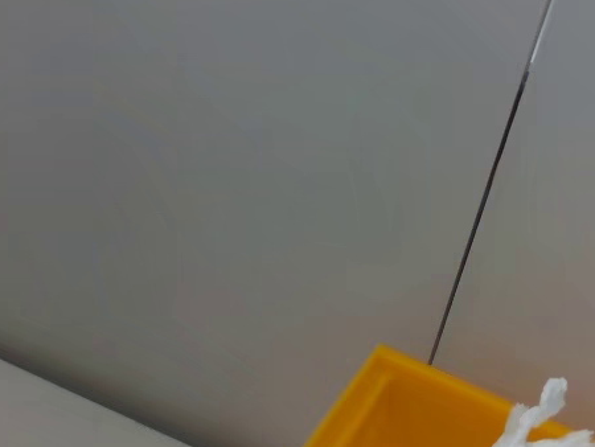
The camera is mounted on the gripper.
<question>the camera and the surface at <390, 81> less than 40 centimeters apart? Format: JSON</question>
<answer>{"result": true}</answer>
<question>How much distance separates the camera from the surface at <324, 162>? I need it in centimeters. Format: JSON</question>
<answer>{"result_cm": 33.7}</answer>
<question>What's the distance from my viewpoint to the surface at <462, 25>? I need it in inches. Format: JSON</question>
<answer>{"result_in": 11.5}</answer>
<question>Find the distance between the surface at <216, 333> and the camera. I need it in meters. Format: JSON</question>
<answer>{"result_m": 0.397}</answer>
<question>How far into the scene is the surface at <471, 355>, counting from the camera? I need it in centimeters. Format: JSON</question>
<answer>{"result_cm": 33.6}</answer>
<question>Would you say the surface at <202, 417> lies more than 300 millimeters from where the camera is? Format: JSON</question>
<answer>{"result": true}</answer>
